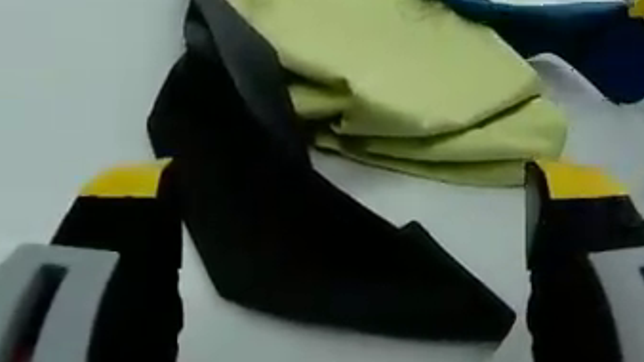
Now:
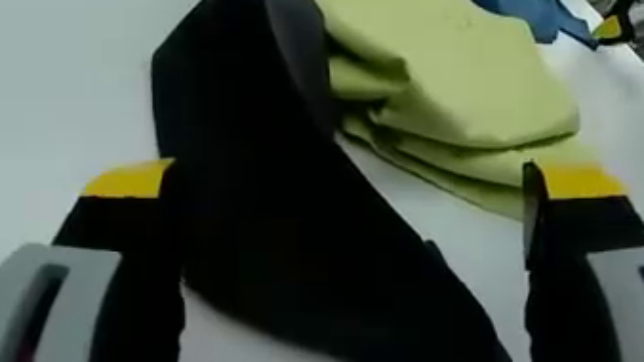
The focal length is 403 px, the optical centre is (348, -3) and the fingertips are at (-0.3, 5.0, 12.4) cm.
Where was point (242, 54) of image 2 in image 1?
[216, 103]
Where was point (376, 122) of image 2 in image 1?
[339, 133]
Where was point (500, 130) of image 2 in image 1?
[457, 114]
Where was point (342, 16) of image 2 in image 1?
[292, 48]
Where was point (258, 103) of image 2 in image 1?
[236, 141]
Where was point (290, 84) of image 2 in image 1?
[258, 121]
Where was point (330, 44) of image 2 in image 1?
[287, 76]
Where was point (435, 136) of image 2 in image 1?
[396, 133]
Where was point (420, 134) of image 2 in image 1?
[381, 135]
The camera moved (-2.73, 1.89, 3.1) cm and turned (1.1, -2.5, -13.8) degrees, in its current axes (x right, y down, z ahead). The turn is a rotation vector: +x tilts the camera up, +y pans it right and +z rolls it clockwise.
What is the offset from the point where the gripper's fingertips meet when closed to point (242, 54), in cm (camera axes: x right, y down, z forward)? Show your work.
Match in image 1: (216, 103)
Lens distortion: too large to triangulate
Estimated depth ≈ 17.5 cm
Right of the camera = (x - centre x) × depth / focal length = (242 - 348) × 17.5 / 403 = -4.6 cm
Down from the camera = (y - centre y) × depth / focal length = (54 - (-3)) × 17.5 / 403 = 2.5 cm
From the fingertips = (right, down, depth) - fingertips = (-4.6, 2.5, 17.5) - (-0.3, 5.0, 12.4) = (-4.3, -2.5, 5.1) cm
Would the fingertips close on that exact spot? no
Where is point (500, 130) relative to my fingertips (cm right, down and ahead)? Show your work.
Match in image 1: (457, 114)
Lens distortion: too large to triangulate
Estimated depth ≈ 20.9 cm
Right of the camera ≈ 8.6 cm
Down from the camera ≈ 7.6 cm
From the fingertips = (right, down, depth) - fingertips = (8.6, 7.6, 20.9) - (-0.3, 5.0, 12.4) = (8.9, 2.6, 8.5) cm
Would the fingertips close on that exact spot? no
